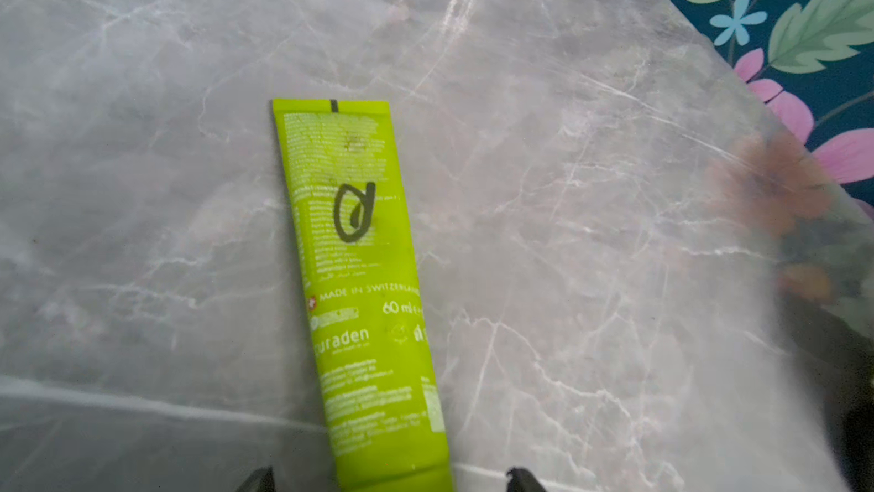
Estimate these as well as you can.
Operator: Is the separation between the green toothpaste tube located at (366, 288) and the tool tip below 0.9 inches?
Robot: no
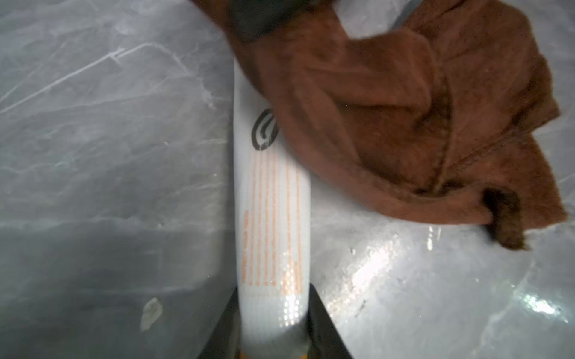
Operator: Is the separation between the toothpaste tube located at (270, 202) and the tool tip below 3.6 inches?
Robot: yes
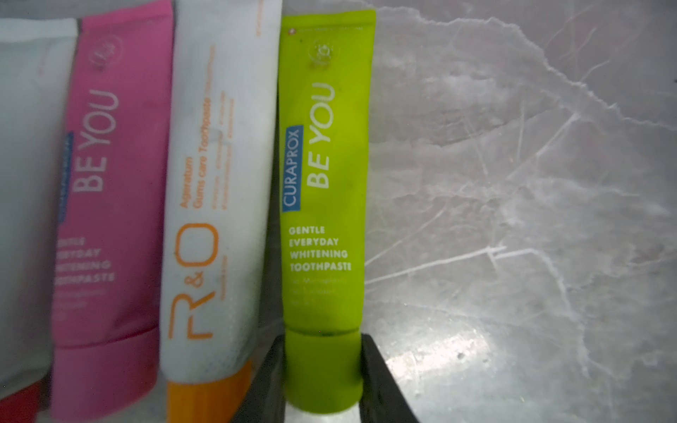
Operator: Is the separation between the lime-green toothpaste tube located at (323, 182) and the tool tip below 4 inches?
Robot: yes
